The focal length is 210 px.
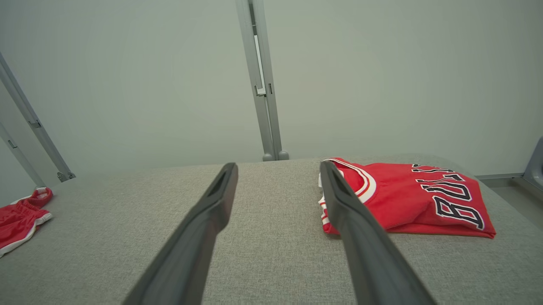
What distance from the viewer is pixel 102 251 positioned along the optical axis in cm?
28.3

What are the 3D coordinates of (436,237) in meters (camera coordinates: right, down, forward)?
(0.203, 0.105, 0.247)

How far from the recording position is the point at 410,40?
568mm

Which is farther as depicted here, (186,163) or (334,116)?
(186,163)

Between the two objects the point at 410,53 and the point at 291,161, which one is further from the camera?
the point at 410,53

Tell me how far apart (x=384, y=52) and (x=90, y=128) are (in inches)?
40.36

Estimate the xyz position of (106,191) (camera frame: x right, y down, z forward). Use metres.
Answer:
(-0.354, 0.086, 0.439)

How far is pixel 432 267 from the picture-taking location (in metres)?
0.214

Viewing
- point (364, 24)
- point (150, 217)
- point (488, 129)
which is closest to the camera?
point (150, 217)

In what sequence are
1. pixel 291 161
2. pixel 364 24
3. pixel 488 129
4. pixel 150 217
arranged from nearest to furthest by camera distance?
pixel 150 217 → pixel 291 161 → pixel 364 24 → pixel 488 129

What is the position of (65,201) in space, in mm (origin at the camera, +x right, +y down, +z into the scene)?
(-431, 106, 420)

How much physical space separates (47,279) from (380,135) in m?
0.833

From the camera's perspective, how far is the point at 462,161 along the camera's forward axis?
28.48 inches

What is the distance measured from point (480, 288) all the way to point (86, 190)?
2.210ft

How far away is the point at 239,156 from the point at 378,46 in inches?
22.15

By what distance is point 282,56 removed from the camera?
24.11 inches

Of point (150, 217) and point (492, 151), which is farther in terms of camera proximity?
point (492, 151)

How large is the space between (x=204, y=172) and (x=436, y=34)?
0.719 m

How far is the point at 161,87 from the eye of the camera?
67.2 centimetres

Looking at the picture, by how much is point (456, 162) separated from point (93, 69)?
4.218 ft

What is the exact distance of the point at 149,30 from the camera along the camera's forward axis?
1.971 feet

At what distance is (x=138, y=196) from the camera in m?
0.400

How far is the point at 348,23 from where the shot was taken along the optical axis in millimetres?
561
